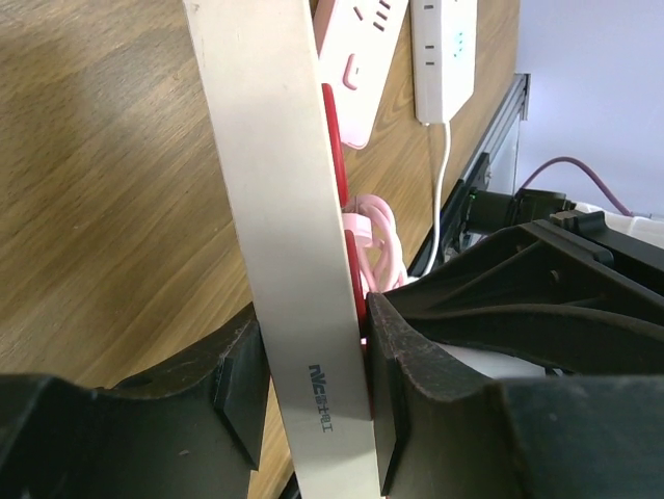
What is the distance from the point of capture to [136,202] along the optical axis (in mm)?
168

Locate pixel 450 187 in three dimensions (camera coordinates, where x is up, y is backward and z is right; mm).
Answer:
(79, -521, 152)

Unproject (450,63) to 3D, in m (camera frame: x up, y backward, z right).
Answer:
(0.157, -0.343, 0.100)

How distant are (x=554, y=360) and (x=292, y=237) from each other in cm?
8.0

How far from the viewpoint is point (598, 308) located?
112 mm

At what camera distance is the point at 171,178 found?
0.179 metres

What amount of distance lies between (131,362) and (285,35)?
158mm

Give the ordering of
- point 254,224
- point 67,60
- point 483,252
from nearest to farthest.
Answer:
point 254,224
point 67,60
point 483,252

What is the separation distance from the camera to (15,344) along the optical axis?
0.465 ft

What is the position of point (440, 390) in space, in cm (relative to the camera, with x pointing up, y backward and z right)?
(-2.2, -6.4, 1.7)

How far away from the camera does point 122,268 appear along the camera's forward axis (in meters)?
0.170

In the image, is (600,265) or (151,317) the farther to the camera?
(151,317)

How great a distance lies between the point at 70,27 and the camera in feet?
0.439

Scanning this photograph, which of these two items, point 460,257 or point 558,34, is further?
point 558,34

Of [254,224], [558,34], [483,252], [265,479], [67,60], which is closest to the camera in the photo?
[254,224]

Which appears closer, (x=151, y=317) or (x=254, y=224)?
(x=254, y=224)

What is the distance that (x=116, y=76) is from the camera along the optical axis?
150 millimetres

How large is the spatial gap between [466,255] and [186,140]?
13.2 cm

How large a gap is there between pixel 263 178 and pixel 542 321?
86 mm

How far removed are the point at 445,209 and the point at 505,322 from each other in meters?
0.424

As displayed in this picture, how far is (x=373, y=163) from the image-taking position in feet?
1.093

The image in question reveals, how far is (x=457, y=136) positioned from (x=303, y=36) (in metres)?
0.449

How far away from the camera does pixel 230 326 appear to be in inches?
4.27
